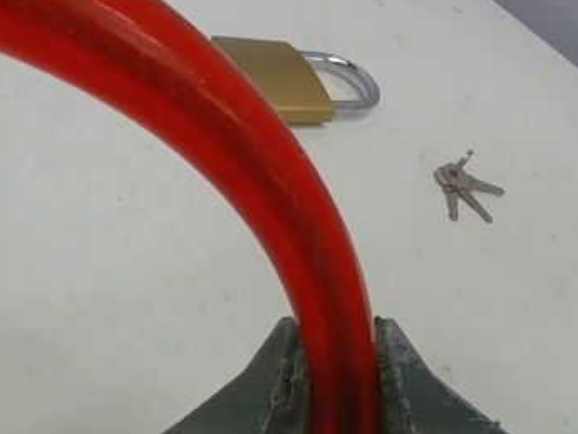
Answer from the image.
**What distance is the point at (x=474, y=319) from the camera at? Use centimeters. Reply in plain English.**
The camera is separated from the point at (x=474, y=319) by 31.0 centimeters.

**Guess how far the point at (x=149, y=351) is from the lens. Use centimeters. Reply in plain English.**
From the lens, the point at (x=149, y=351) is about 24.2 centimeters away.

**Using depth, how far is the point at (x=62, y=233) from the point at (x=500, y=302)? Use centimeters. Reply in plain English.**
The 3D distance between the point at (x=62, y=233) and the point at (x=500, y=302) comes to 20.8 centimeters.

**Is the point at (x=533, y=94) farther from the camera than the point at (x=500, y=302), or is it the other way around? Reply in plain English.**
As for the point at (x=533, y=94) and the point at (x=500, y=302), the farther away is the point at (x=533, y=94).

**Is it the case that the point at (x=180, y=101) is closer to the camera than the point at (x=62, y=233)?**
Yes

